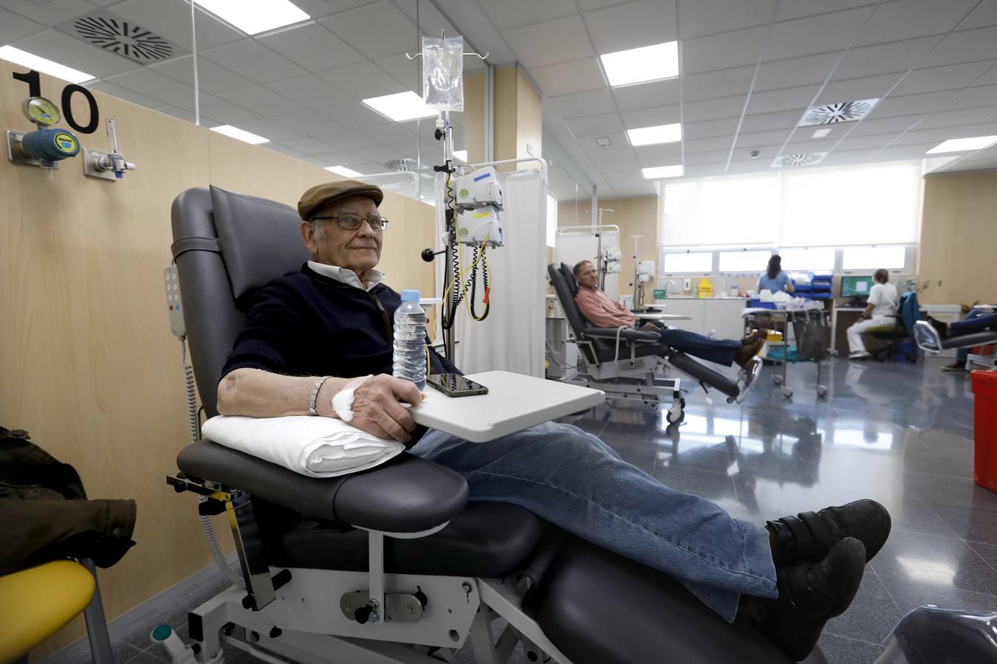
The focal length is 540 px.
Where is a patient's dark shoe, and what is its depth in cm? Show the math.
Pixel: (828, 530)
Edge pixels: (772, 543), (889, 519)
Size in the image = sqrt((889 - 772)^2 + (543 - 519)^2) = 119 px
Real size: about 22.2 cm
Depth = focal length * real size / size in the image = 540 * 22.2 / 119 = 100.7 cm
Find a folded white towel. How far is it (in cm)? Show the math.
Pixel: (303, 443)
Edge pixels: (201, 429), (399, 453)
Size in the image = sqrt((399 - 201)^2 + (453 - 429)^2) = 199 px
Real size: about 30.9 cm
Depth = focal length * real size / size in the image = 540 * 30.9 / 199 = 83.8 cm
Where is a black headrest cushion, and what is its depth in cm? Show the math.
Pixel: (256, 239)
Edge pixels: (214, 186), (278, 276)
Size in the image = sqrt((278 - 214)^2 + (276 - 186)^2) = 110 px
Real size: about 26.0 cm
Depth = focal length * real size / size in the image = 540 * 26.0 / 110 = 127.6 cm
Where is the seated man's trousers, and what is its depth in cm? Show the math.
Pixel: (614, 509)
Edge pixels: (429, 431), (772, 578)
Size in the image = sqrt((772 - 429)^2 + (578 - 431)^2) = 373 px
Real size: about 68.8 cm
Depth = focal length * real size / size in the image = 540 * 68.8 / 373 = 99.6 cm
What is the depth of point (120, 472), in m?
1.44
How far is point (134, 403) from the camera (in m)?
1.48
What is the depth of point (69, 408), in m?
1.34
